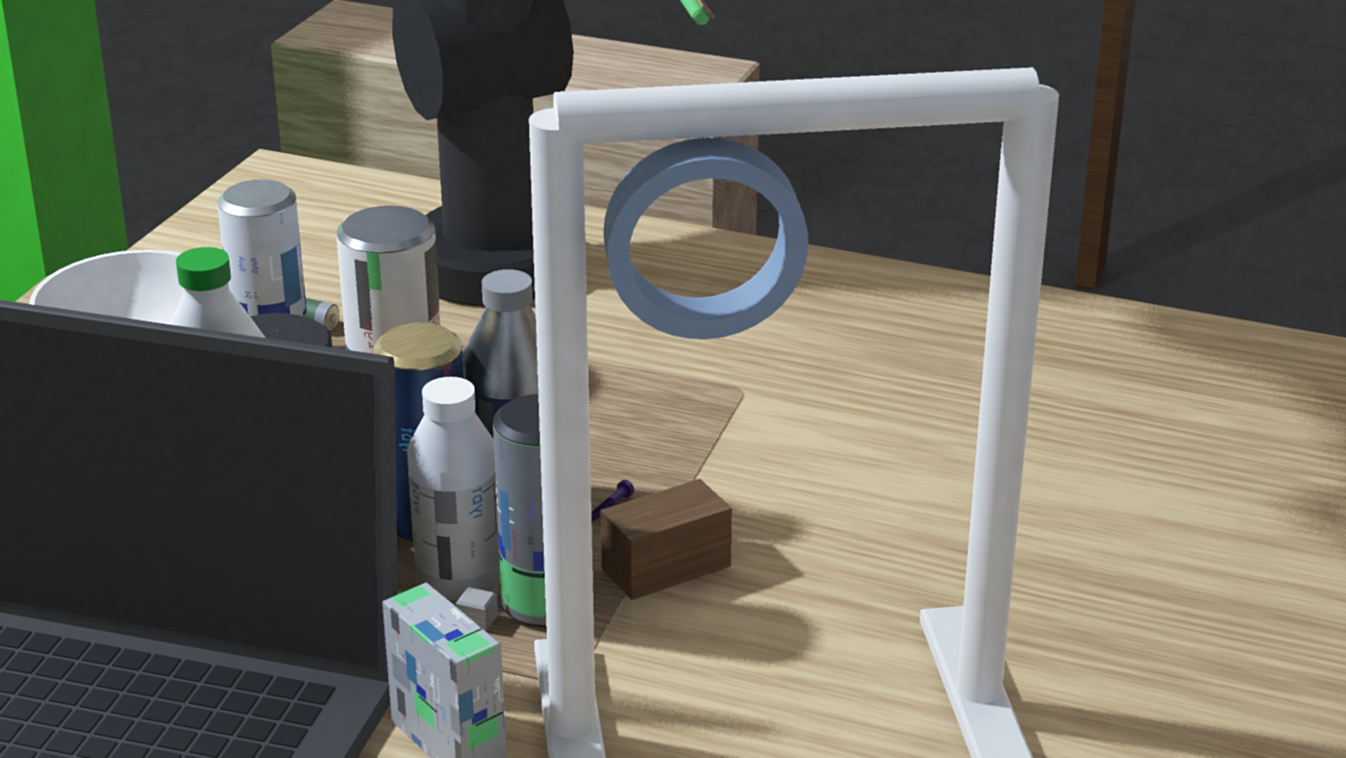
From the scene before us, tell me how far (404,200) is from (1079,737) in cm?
80.9

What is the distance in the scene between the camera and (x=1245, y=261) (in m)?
3.755

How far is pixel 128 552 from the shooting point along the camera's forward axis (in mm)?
1271

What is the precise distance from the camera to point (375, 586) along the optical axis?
123.4 cm

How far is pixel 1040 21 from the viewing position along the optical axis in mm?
4695

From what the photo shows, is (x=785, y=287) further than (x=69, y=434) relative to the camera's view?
No

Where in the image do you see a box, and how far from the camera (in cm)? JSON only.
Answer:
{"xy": [443, 677], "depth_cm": 117.2}

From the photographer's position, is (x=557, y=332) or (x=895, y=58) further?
(x=895, y=58)

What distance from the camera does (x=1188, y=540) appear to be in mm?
1399

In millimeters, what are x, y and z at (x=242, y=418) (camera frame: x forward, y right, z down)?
(1216, -234, 22)

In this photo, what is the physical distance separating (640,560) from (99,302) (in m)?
0.506

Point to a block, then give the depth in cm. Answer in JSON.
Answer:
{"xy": [479, 606], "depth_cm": 130.7}

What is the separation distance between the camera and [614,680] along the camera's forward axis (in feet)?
4.191

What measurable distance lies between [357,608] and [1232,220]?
2911 mm

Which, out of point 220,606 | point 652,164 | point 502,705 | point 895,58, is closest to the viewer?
point 652,164

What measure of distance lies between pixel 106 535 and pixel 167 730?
0.124 metres

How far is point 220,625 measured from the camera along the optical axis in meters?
1.272

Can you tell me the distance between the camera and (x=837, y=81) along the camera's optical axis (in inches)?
41.30

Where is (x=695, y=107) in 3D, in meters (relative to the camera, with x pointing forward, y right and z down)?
(1.036, 0.010, -0.126)
